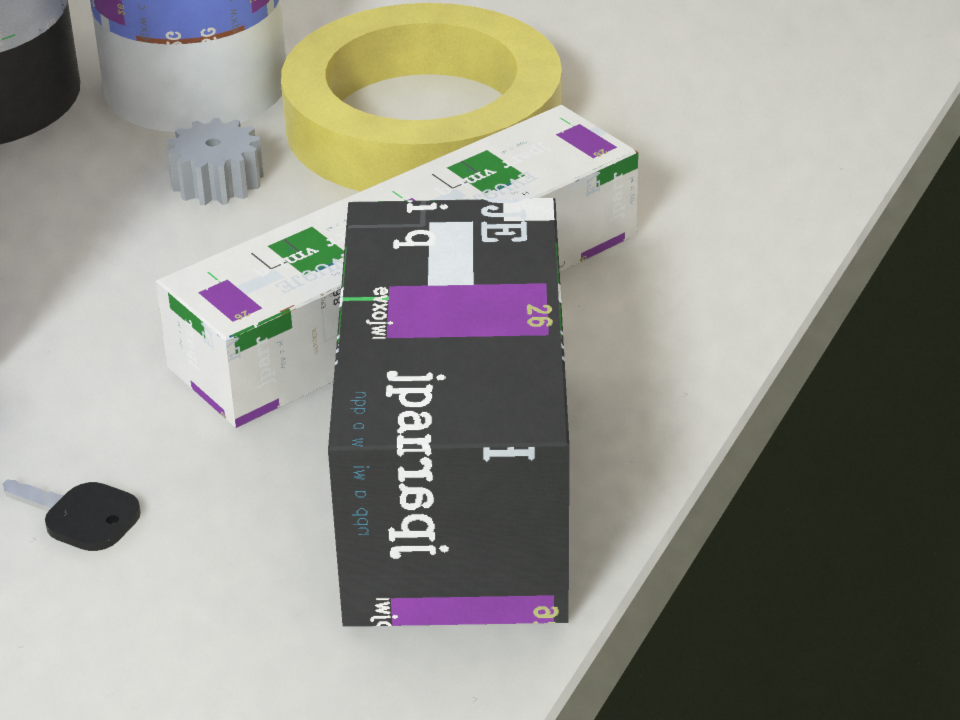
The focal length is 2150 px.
how far away is the gear located at (215, 161) from the key located at (82, 512)
[A] 18.5 centimeters
[B] 31.3 centimeters
[C] 6.5 centimeters
[D] 10.9 centimeters
[A] 18.5 centimeters
Which is closer to the camera if you compare the box located at (451, 415) and the gear located at (215, 161)?
[A] the gear
[B] the box
[B] the box
depth check: the spot at pixel (556, 505) vs the spot at pixel (298, 147), which is farther
[A] the spot at pixel (556, 505)
[B] the spot at pixel (298, 147)
[B] the spot at pixel (298, 147)
Let me know the depth of the key located at (82, 512).
[A] 67.6 centimeters
[B] 108.0 centimeters
[A] 67.6 centimeters
What's the straight distance from the spot at pixel (350, 604) over to the box located at (451, 415)?
[A] 59.5 centimeters
[B] 6.9 centimeters
[C] 14.1 centimeters
[D] 29.0 centimeters
[B] 6.9 centimeters
What's the depth of the spot at pixel (584, 59) in this frame?
[A] 132.6 centimeters
[B] 90.1 centimeters
[C] 287.5 centimeters
[D] 195.3 centimeters
[B] 90.1 centimeters
